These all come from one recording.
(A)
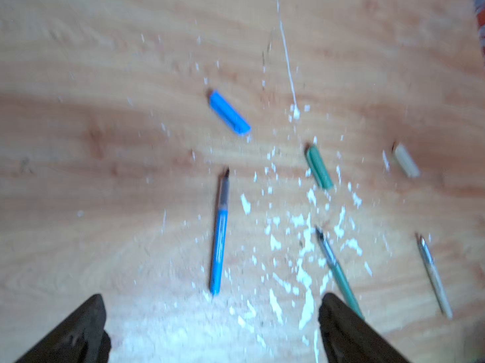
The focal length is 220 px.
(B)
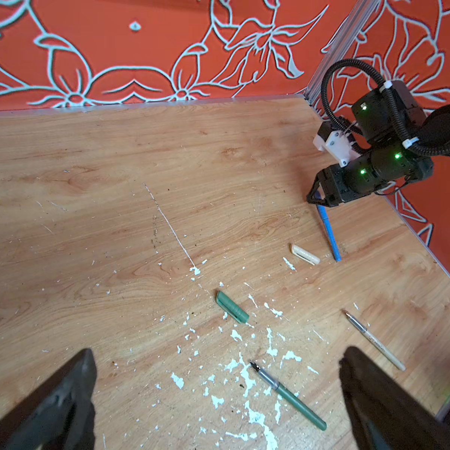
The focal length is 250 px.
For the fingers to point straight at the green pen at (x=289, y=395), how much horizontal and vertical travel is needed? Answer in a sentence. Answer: Slide 0.098 metres to the right and 0.269 metres down.
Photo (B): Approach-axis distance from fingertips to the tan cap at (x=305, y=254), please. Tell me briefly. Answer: Something like 0.329 metres.
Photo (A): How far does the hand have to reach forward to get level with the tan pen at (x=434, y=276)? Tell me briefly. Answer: 0.176 metres more.
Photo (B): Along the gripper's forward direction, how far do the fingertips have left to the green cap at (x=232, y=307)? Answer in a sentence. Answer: I'd say 0.220 metres.
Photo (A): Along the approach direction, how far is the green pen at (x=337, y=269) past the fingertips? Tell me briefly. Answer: Around 0.138 metres to go.
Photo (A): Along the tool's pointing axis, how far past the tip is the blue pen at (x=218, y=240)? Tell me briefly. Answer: 0.119 metres forward.
